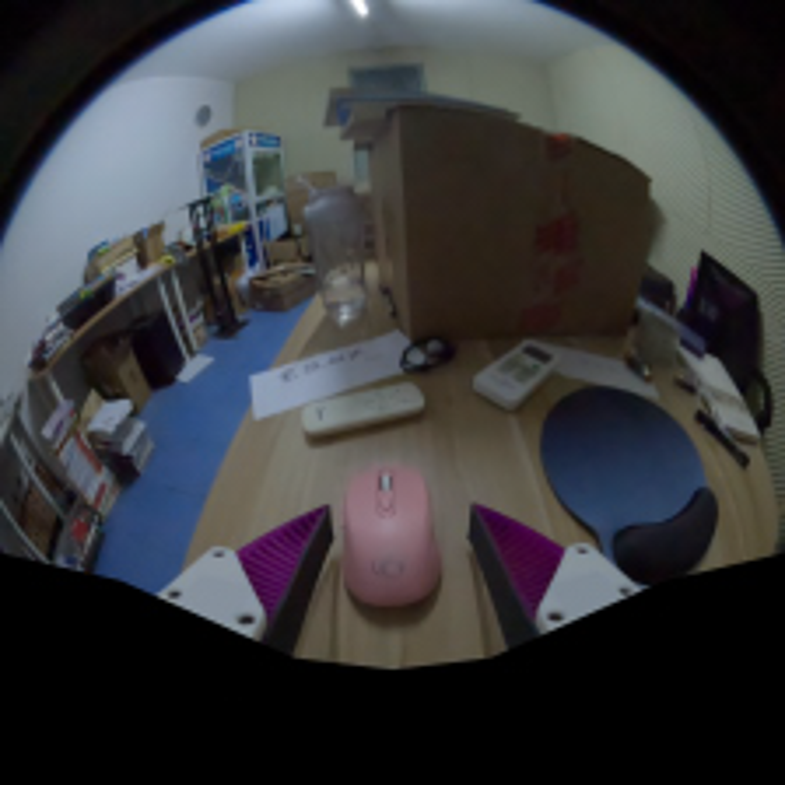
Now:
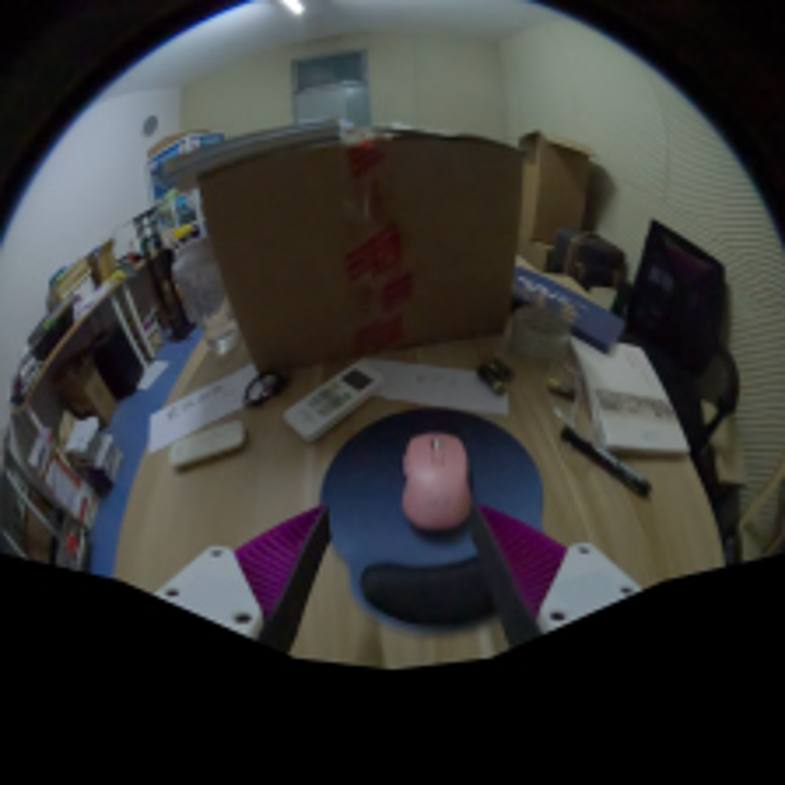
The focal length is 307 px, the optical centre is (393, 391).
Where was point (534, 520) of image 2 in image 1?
[701, 479]
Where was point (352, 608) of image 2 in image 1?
hidden
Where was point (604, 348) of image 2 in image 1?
[700, 355]
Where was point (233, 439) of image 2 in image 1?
[411, 402]
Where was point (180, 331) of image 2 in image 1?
[228, 327]
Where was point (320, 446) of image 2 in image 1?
[521, 416]
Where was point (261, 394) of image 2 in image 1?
[425, 360]
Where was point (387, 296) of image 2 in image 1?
[558, 277]
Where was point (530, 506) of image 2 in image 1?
[697, 468]
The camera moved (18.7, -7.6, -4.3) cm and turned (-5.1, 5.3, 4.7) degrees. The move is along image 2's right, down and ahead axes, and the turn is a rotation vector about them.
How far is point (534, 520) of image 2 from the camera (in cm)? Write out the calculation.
In image 1: (701, 479)
Lens distortion: too large to triangulate
Estimated depth: about 26.0 cm
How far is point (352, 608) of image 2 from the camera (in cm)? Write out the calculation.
In image 1: hidden, so can't triangulate
Estimated depth: about 21.5 cm
